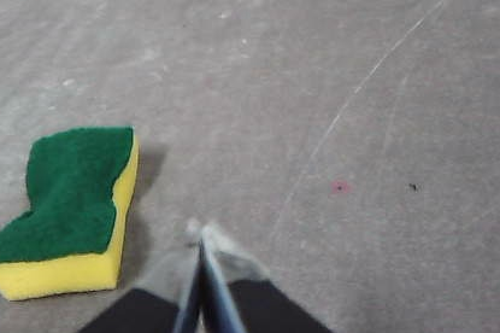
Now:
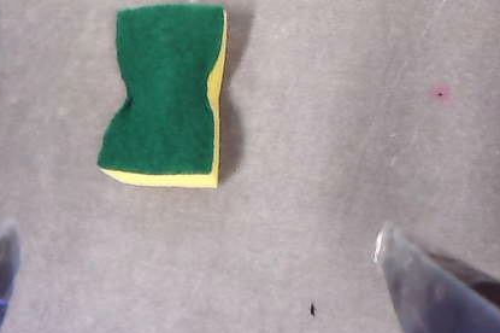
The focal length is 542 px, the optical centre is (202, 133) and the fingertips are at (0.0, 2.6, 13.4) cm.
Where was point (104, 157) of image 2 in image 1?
out of view
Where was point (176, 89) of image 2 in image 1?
[79, 185]
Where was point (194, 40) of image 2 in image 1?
[103, 151]
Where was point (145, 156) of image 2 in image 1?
[35, 242]
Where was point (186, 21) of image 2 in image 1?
[97, 137]
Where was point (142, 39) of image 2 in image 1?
[53, 154]
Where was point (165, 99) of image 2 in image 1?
[66, 193]
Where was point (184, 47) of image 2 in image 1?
[93, 156]
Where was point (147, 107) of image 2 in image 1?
[47, 205]
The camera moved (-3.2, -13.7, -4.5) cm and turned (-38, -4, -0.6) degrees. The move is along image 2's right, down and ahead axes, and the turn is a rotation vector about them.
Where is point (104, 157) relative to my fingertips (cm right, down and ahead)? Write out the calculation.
Same point in image 1: out of view, so can't triangulate
Depth by eye ≈ 30.2 cm
Right of the camera = (x - centre x) · depth / focal length = (104 - 202) · 30.2 / 542 = -5.5 cm
Down from the camera = (y - centre y) · depth / focal length = (157 - 133) · 30.2 / 542 = 1.3 cm
Offset = (right, down, depth) - fingertips = (-5.5, 1.3, 30.2) - (0.0, 2.6, 13.4) = (-5.5, -1.3, 16.8) cm
Is that point where the fingertips would close? no
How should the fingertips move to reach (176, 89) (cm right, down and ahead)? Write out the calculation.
Same point in image 1: (79, 185)
Lens distortion: small
Corrected for the turn = (79, 185) rotated by (38, 4, 0.6) degrees = (103, -212)
Disparity in y = -212 - 89 = -301 px
Pixels from centre = -212 - 133 = -345 px
Depth = (focal length · move down - pixels from centre · move ahead) / disparity = (542 · (-13.7) - (-345) · (-4.5)) / (-301) = (-7425.4 - 1552.5) / (-301) = -8977.9 / (-301) = 29.8 cm
Right of the camera = (x - centre x) · depth / focal length = (176 - 202) · 29.8 / 542 = -1.4 cm
Down from the camera = (y - centre y) · depth / focal length = (89 - 133) · 29.8 / 542 = -2.4 cm
Offset = (right, down, depth) - fingertips = (-1.4, -2.4, 29.8) - (0.0, 2.6, 13.4) = (-1.4, -5.0, 16.4) cm
Is that point where the fingertips would close? no
